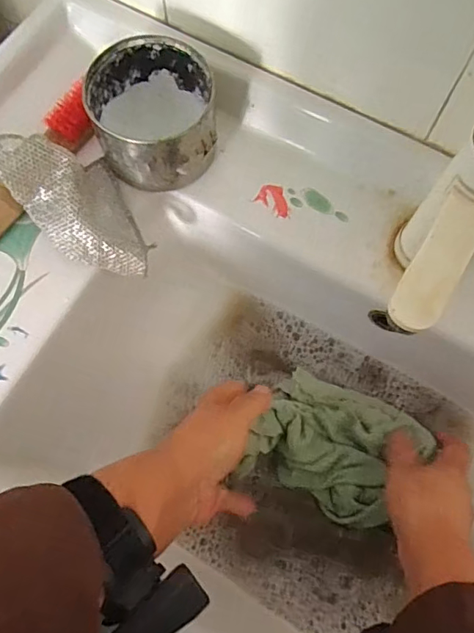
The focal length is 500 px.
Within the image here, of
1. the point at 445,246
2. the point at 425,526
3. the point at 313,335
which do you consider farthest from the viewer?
the point at 313,335

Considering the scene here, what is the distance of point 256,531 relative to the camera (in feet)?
1.505

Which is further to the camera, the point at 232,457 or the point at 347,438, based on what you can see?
the point at 347,438

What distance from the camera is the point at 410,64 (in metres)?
0.397

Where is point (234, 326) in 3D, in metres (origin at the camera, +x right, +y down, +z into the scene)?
(-0.003, 0.010, 0.519)

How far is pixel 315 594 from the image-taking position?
43.8 cm

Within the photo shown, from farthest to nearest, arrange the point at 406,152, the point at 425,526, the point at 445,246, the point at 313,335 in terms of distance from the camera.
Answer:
1. the point at 313,335
2. the point at 406,152
3. the point at 425,526
4. the point at 445,246

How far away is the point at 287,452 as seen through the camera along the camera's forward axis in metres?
0.465

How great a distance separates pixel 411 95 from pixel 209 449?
1.049ft

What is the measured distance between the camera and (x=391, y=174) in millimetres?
437

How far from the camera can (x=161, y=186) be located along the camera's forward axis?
43.5cm

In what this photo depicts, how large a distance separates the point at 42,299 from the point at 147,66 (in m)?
0.221

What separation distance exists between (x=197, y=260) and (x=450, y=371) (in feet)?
0.914

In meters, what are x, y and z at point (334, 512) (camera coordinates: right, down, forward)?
(0.090, 0.179, 0.457)

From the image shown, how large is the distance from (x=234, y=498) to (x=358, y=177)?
0.300 m

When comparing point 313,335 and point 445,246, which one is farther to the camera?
point 313,335

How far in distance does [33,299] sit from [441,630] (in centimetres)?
36.8

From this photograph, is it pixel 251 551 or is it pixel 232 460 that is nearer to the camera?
pixel 232 460

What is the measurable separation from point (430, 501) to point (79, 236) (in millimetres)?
333

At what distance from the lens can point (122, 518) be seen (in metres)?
0.288

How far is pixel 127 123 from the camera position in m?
0.432

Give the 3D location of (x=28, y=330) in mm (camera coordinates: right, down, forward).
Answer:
(-170, 12, 407)

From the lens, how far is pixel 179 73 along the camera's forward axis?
432 millimetres
